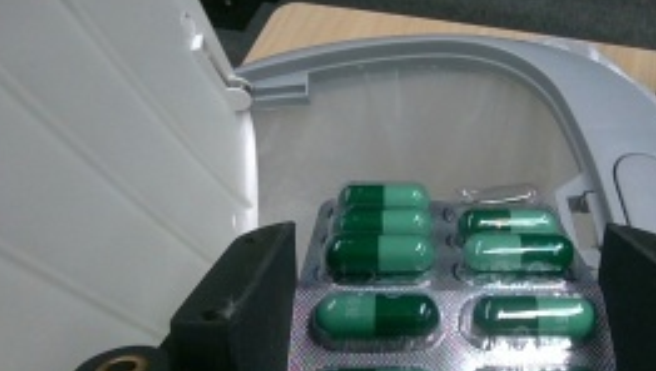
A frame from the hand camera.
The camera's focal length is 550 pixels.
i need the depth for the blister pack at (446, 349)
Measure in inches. 3.3 in
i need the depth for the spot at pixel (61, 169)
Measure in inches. 5.3 in
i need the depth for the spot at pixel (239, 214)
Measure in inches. 8.6 in
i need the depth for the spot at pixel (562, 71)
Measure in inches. 7.8 in
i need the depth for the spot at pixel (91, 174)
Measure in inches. 5.7 in
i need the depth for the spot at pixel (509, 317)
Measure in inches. 3.3 in
